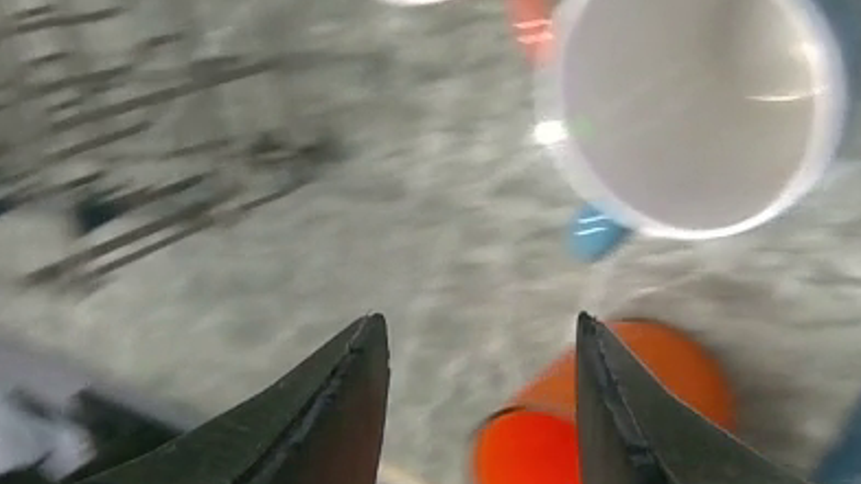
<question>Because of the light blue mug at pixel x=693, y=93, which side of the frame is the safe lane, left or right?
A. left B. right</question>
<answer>A</answer>
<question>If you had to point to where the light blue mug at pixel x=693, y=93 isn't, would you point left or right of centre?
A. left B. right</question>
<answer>A</answer>
